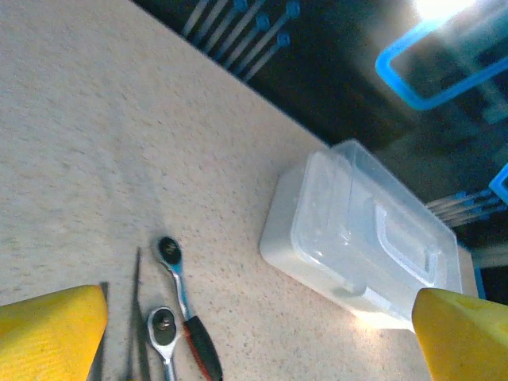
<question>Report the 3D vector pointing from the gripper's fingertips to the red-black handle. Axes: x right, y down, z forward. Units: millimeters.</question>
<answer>(-49, 113, 195)</answer>
